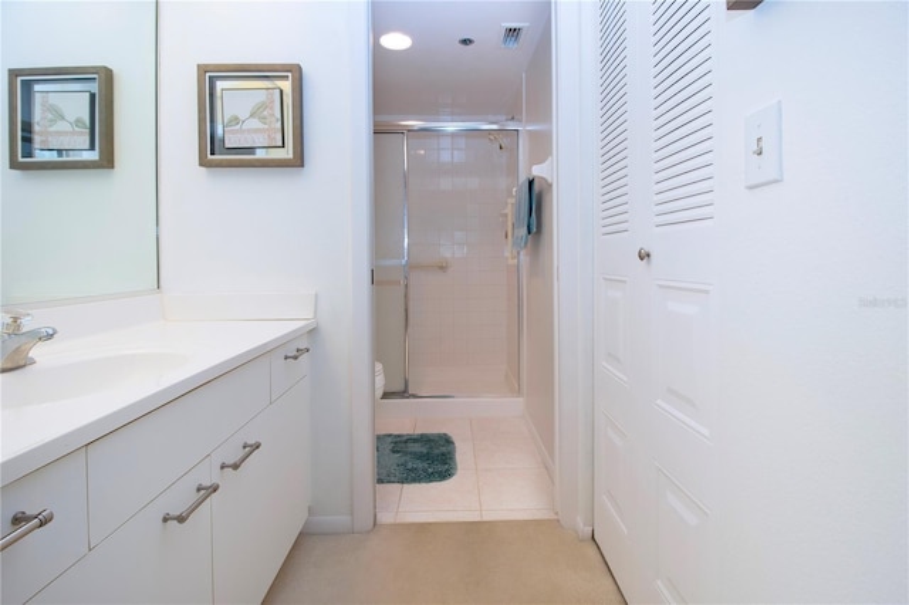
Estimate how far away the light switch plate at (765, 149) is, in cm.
72.9
